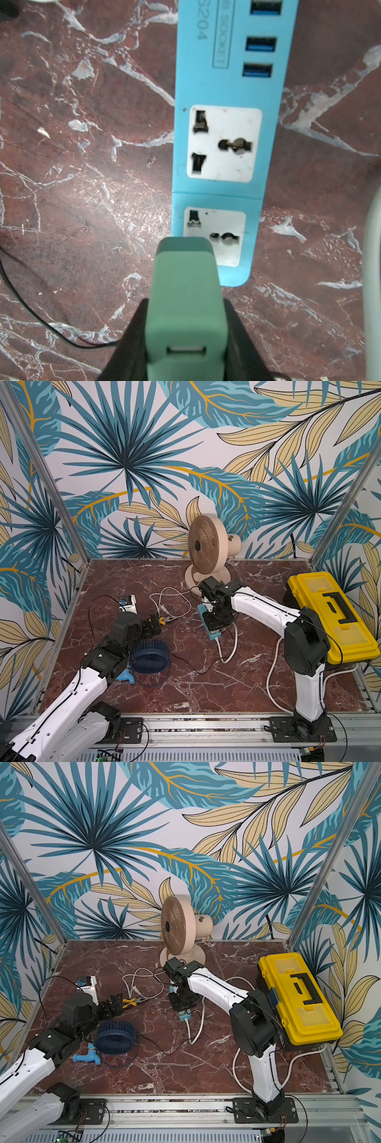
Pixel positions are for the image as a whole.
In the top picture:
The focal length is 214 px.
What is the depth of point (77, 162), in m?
0.150
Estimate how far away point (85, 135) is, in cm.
14.3
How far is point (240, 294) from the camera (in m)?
0.172
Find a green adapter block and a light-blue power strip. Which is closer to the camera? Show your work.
Green adapter block: pixel (185, 283), depth ≈ 7.6 cm
Light-blue power strip: pixel (228, 89), depth ≈ 9.9 cm
Compare the depths: 7.6 < 9.9
Closer to the camera: green adapter block
